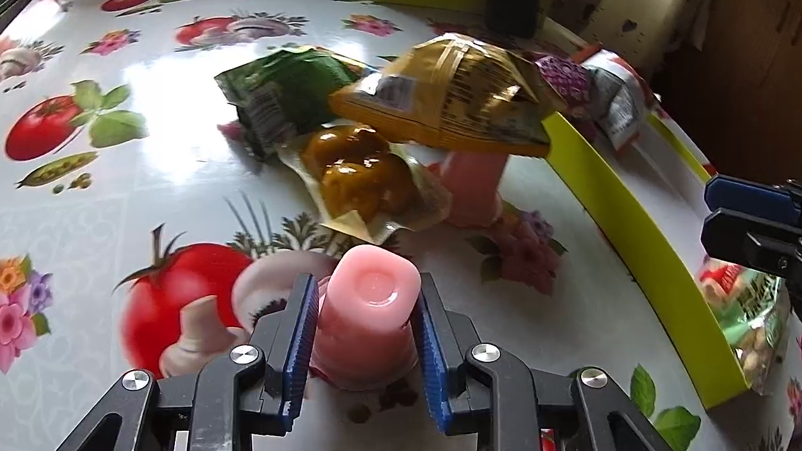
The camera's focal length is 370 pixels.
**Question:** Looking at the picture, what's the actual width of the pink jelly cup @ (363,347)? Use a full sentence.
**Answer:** The breadth of the pink jelly cup @ (363,347) is about 25 mm.

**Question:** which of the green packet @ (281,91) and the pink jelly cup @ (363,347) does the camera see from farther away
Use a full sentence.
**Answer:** Of the green packet @ (281,91) and the pink jelly cup @ (363,347), the one farther from the camera is the green packet.

